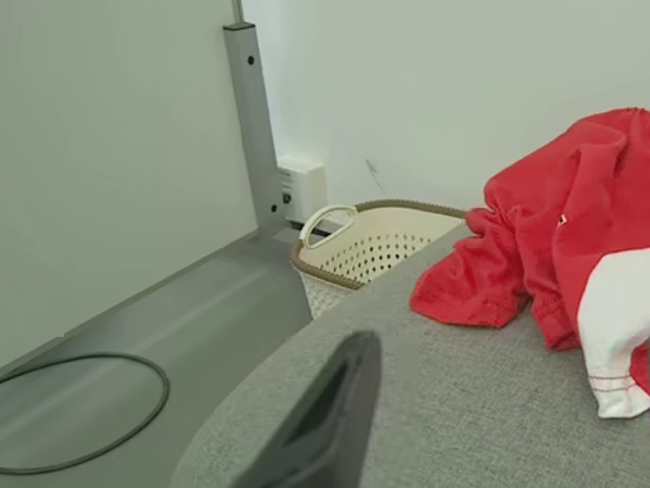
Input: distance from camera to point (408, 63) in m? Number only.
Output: 0.889
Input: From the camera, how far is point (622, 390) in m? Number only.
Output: 0.253
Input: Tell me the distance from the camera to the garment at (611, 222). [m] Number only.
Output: 0.344
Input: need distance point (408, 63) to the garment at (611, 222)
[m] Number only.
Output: 0.590
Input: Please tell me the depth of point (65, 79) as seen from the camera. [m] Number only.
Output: 0.823
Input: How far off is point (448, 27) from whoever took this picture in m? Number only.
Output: 0.830
